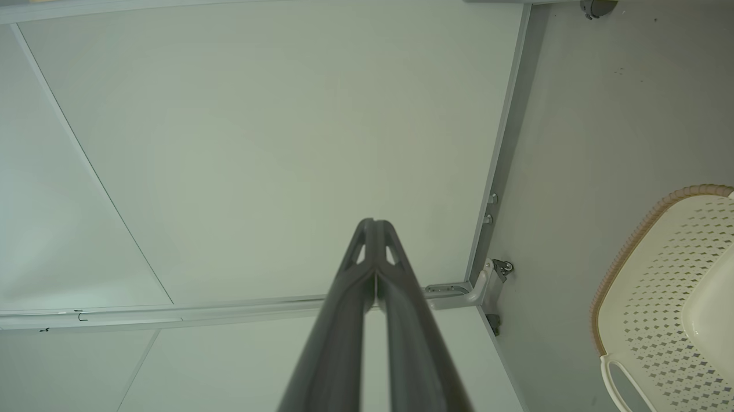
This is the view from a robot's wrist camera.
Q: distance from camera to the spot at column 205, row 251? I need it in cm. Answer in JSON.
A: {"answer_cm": 97.3}
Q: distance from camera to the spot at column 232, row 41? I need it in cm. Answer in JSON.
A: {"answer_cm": 65.3}
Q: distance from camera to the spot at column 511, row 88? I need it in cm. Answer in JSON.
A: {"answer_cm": 75.5}
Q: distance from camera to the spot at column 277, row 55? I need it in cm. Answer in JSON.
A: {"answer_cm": 67.7}
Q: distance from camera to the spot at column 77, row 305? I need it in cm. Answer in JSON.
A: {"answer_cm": 107.6}
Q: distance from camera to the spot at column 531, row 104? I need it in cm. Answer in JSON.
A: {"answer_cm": 77.3}
